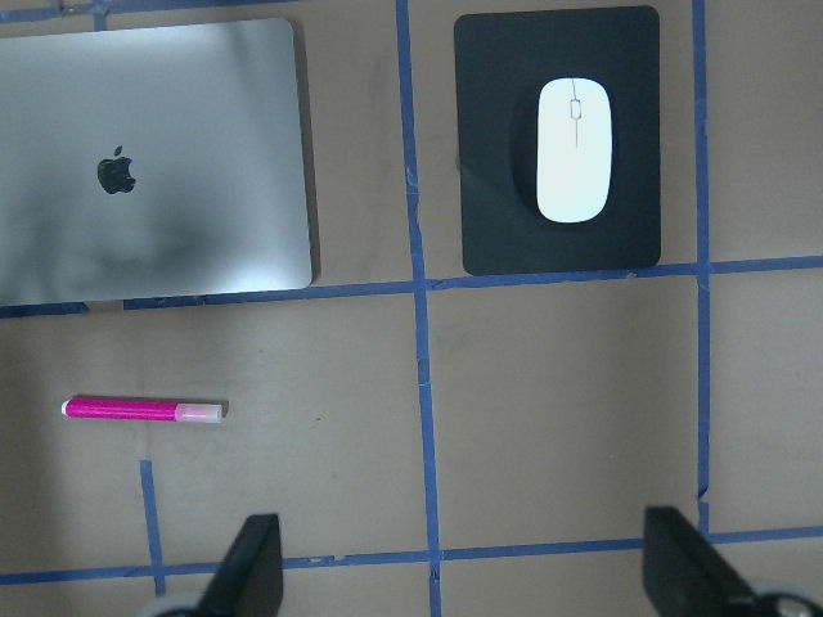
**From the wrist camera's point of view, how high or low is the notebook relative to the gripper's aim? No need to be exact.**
up: 126 mm

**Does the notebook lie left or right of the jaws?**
left

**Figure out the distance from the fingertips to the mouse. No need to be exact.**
391 mm

